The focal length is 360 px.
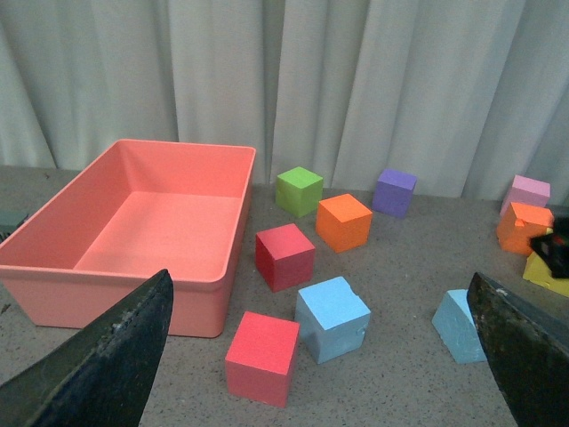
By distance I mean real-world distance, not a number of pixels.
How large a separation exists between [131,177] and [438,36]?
57.2 cm

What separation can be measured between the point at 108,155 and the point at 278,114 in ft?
0.961

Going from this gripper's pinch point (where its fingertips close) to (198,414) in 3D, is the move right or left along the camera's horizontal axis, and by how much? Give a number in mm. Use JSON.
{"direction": "left", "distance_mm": 91}

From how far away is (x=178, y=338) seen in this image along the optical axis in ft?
1.316

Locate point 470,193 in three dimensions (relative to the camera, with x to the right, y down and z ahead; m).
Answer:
(0.384, -0.052, 0.725)

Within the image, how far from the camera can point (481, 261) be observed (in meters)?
0.553

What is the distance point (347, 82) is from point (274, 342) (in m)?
0.475

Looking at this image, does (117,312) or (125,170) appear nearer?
(117,312)

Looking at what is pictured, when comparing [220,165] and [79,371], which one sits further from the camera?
[220,165]

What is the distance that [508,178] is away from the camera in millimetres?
684

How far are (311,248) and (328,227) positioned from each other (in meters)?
0.101

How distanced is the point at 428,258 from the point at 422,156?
0.724 ft

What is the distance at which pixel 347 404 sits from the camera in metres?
0.350

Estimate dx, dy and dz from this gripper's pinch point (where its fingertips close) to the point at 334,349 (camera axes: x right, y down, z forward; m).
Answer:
(0.044, 0.122, 0.279)

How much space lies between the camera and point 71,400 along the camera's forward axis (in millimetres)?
60

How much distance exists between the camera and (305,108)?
2.067 feet

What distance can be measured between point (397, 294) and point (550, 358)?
0.428 metres

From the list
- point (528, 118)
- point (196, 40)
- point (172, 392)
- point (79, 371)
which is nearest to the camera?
point (79, 371)

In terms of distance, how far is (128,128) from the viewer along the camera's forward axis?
65.7 cm

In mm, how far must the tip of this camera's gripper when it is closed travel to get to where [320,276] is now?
409

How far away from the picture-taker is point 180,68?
0.606 m

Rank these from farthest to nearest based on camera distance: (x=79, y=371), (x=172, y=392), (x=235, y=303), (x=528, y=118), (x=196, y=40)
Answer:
(x=528, y=118), (x=196, y=40), (x=235, y=303), (x=172, y=392), (x=79, y=371)

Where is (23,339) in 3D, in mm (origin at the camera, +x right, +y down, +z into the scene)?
(-288, 133, 389)

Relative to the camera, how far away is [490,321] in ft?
0.291

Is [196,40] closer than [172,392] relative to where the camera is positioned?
No

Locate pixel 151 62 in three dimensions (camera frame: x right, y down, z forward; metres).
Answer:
(-0.228, -0.269, 0.607)

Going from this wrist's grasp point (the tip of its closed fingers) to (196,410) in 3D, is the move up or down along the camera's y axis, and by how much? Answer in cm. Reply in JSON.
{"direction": "down", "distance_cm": 16.4}
